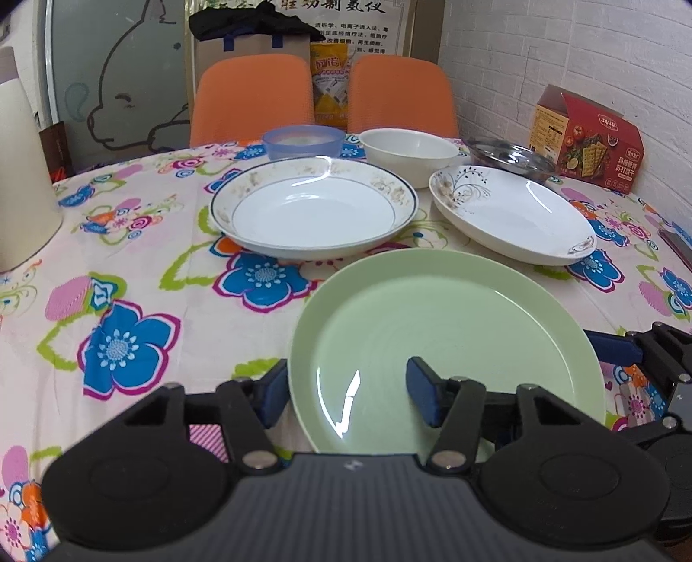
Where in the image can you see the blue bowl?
(302, 141)

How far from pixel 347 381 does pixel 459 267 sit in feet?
0.354

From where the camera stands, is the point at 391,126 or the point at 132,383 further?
the point at 391,126

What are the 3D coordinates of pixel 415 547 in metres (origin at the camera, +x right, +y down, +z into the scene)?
(0.009, 0.041, 0.038)

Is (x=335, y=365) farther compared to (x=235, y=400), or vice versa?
(x=335, y=365)

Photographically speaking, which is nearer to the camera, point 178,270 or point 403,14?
point 178,270

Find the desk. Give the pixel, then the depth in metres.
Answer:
[130,268], 0.219 metres

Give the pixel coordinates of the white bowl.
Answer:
(409, 154)

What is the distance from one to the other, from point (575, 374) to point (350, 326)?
0.136 m

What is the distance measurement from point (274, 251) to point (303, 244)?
0.053 meters

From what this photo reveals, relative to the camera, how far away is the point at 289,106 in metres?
0.777

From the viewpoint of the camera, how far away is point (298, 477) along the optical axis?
0.180 feet

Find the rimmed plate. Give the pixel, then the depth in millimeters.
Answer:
(313, 206), 299 millimeters

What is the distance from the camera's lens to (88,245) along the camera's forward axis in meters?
0.237

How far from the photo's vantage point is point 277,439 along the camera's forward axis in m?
0.133

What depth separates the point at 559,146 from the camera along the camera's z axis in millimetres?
447

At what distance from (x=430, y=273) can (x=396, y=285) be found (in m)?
0.026

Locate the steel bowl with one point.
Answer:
(510,158)

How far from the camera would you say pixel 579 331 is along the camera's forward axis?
161 millimetres

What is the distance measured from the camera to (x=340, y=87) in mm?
1095

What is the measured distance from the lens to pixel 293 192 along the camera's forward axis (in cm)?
30.9

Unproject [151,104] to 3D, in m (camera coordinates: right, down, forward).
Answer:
(-0.925, -0.824, 1.052)

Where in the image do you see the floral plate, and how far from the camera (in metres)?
(510, 211), 0.332 metres
